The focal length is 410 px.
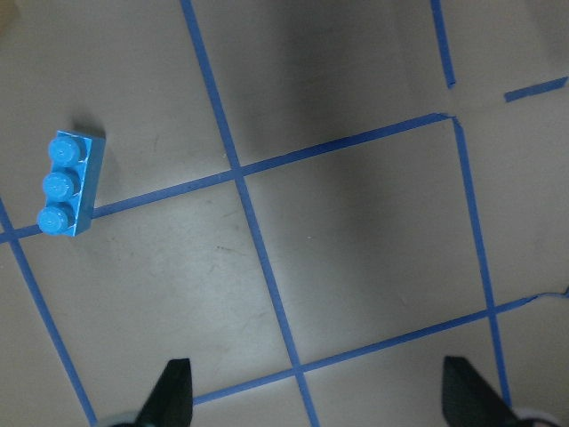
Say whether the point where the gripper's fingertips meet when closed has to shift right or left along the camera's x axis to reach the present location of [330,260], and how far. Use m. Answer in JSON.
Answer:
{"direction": "right", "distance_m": 0.036}

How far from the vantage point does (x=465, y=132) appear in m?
0.444

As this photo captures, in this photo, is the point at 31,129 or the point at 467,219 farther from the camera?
the point at 467,219

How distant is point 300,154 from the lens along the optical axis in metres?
0.432

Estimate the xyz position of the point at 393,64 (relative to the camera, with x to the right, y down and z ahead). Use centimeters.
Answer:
(10.9, -15.5, 42.3)

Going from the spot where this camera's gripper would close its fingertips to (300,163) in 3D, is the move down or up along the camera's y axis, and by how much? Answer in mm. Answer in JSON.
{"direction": "up", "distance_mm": 112}

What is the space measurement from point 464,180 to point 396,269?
12.4 centimetres

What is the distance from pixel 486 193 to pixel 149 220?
0.368 meters

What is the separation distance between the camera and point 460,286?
47.9cm

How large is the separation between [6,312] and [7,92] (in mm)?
227

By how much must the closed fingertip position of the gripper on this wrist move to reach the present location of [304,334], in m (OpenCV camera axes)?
(0.008, 0.079, 0.313)

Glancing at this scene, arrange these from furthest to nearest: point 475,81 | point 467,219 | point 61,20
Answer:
point 467,219
point 475,81
point 61,20

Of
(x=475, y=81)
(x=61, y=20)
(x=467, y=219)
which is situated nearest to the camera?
(x=61, y=20)

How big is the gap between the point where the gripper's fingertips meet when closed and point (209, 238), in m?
0.298

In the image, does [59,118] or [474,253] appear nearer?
[59,118]

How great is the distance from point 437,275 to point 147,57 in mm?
388

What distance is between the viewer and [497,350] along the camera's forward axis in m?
0.501

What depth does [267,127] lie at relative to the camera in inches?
16.68

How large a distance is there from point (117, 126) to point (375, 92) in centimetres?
26.3

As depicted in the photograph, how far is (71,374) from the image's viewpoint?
457 mm

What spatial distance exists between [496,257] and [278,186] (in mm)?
266

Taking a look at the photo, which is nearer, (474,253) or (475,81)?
(475,81)

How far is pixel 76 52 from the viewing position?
15.45 inches

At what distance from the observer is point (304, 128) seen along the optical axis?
0.427 m

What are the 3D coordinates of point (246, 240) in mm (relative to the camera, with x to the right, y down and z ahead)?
(-43, 27, 445)

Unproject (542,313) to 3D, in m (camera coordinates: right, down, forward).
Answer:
(0.309, 0.119, 0.497)

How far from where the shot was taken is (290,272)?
0.457 m
